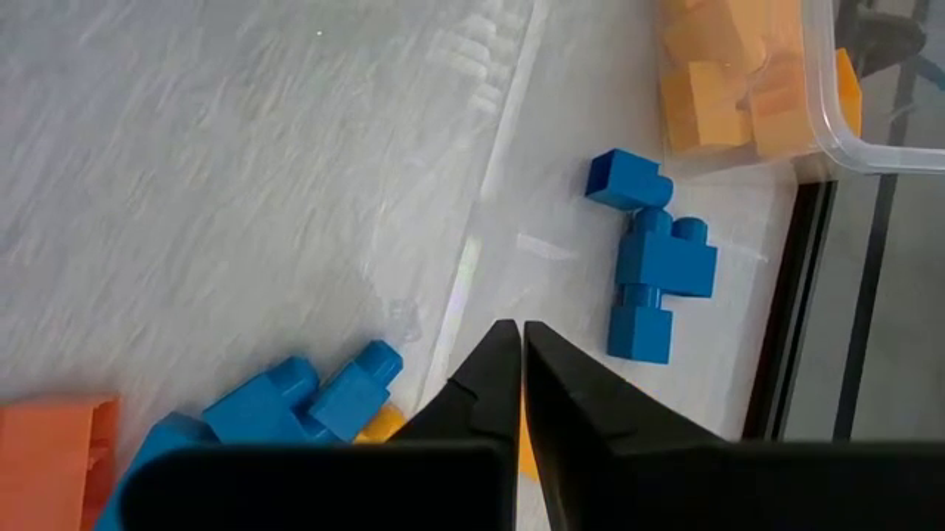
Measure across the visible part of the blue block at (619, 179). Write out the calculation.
True size ≈ 6.1 cm
Edge pixels: (591, 169), (670, 197)
Apparent size = sqrt((670 - 591)^2 + (197 - 169)^2) = 84 px
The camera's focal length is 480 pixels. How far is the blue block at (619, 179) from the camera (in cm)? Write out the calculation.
Distance from the camera = focal length * true size / apparent size = 480 * 6.1 / 84 = 34.9 cm
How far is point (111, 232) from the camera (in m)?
0.279
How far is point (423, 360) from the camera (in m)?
0.325
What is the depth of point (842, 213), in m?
0.418
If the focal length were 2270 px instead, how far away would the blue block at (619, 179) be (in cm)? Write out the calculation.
Distance from the camera = focal length * true size / apparent size = 2270 * 6.1 / 84 = 164.8 cm
